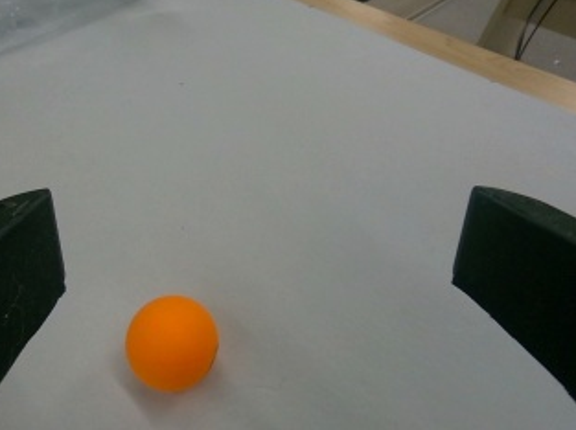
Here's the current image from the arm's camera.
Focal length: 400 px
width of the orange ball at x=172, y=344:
0.038 m.
